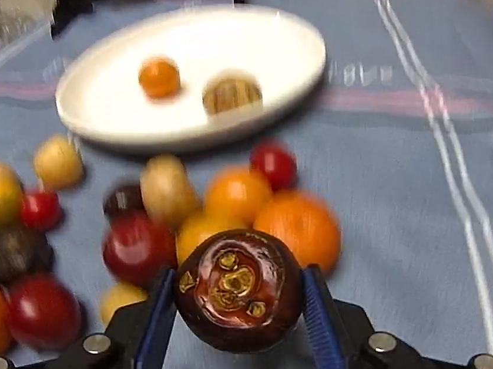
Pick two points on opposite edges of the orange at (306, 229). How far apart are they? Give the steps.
True size ≈ 4.3 cm
Endpoints: (271, 200), (338, 255)
Apparent size = sqrt((338 - 271)^2 + (255 - 200)^2) = 87 px
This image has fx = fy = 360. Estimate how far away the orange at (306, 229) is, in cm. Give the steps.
Depth = focal length * true size / apparent size = 360 * 4.3 / 87 = 17.8 cm
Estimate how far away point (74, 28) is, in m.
0.548
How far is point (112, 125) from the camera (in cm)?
30.0
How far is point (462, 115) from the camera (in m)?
0.255
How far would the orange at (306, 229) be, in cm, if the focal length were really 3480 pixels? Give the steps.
Depth = focal length * true size / apparent size = 3480 * 4.3 / 87 = 172.0 cm
